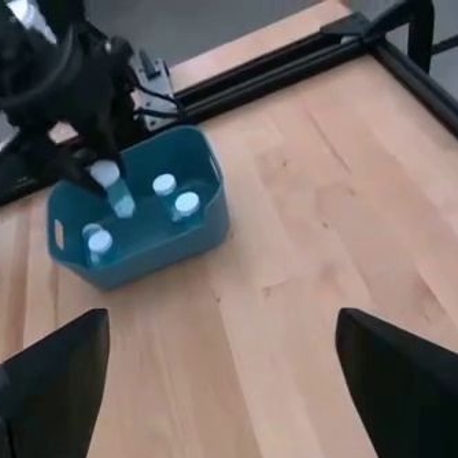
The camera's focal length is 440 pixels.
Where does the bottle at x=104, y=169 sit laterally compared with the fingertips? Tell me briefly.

3.1 in left, approximately.

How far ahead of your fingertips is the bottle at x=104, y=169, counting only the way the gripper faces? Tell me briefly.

About 12.2 in.

